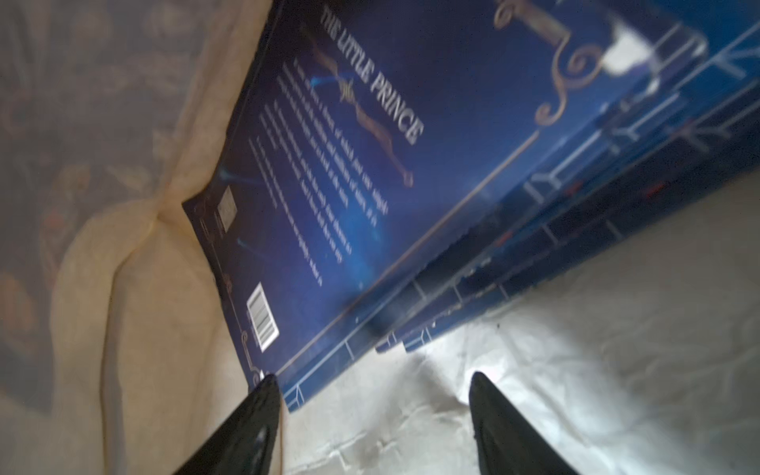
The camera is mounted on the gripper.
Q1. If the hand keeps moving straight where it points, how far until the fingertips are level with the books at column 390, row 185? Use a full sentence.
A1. Along where the gripper points, the separation between its tips and the books at column 390, row 185 is 0.04 metres.

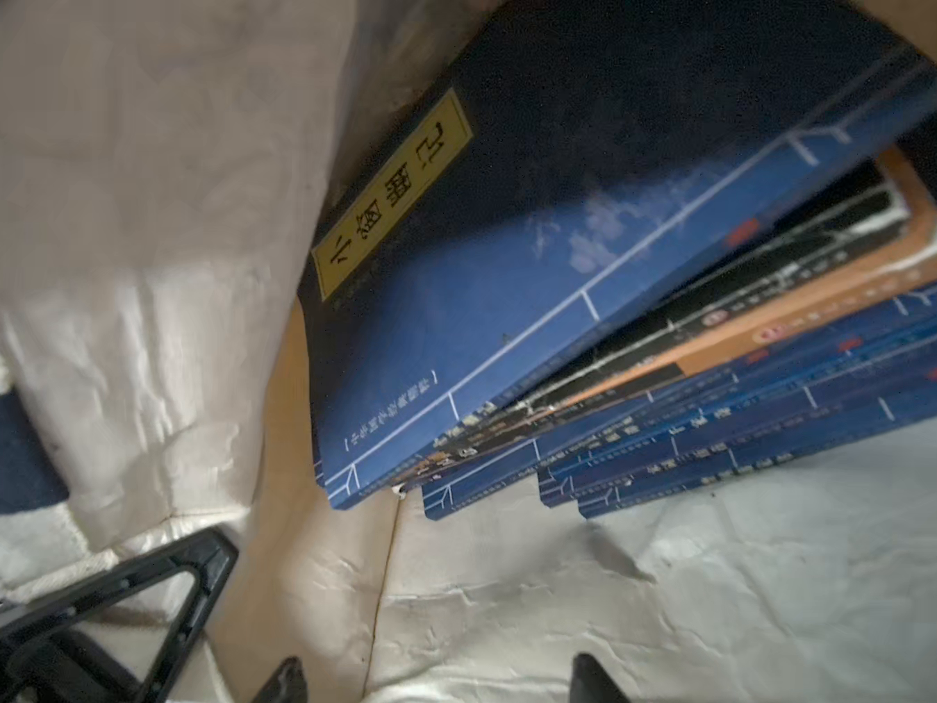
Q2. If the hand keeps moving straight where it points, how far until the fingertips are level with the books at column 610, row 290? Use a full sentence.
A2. Along where the gripper points, the separation between its tips and the books at column 610, row 290 is 0.06 metres.

